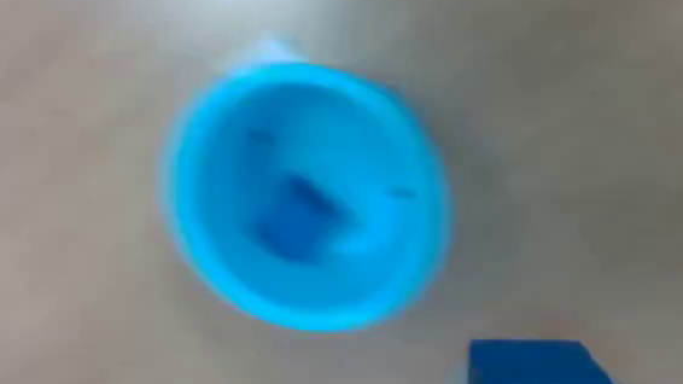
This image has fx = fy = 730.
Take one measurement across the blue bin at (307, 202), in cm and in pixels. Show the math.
Real size ≈ 9.8 cm
Edge pixels: (305, 64), (305, 329)
Size in pixels = 329 − 64 = 265 px
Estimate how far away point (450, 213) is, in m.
0.34
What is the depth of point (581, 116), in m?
0.33
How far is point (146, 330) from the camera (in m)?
0.37
